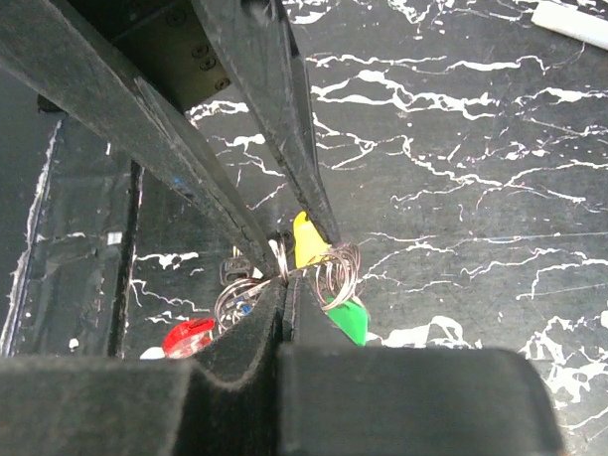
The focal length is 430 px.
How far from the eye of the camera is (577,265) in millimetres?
289

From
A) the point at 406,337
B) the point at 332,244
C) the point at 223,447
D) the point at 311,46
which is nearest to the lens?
the point at 223,447

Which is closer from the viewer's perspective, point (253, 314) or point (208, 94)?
point (253, 314)

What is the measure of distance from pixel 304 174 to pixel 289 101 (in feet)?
0.071

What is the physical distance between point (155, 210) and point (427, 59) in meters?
0.259

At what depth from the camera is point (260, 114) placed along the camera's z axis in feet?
0.402

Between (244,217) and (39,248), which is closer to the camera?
(244,217)

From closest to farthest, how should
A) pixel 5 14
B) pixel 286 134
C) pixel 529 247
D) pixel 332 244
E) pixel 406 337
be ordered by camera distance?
pixel 5 14
pixel 286 134
pixel 332 244
pixel 406 337
pixel 529 247

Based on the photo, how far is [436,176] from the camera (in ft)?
1.053

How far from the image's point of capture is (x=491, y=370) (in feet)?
0.107

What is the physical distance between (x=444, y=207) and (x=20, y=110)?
34.5 centimetres

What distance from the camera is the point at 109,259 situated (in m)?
0.297

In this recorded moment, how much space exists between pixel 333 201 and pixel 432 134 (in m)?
0.099

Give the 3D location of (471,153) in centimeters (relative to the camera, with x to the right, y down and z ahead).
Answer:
(12.9, -5.7, 32.9)

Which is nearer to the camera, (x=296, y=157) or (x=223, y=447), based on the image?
(x=223, y=447)

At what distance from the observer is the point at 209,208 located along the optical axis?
0.132 metres

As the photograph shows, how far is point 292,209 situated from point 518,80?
22.4cm

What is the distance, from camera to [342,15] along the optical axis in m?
0.396

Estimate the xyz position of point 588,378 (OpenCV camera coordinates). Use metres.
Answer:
(0.175, 0.092, 0.258)

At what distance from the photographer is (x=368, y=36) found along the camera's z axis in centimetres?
38.5

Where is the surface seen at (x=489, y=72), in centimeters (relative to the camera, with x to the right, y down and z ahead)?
(15.8, -13.3, 36.5)

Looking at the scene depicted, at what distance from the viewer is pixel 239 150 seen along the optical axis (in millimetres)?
333

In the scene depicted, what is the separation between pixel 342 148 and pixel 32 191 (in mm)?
233
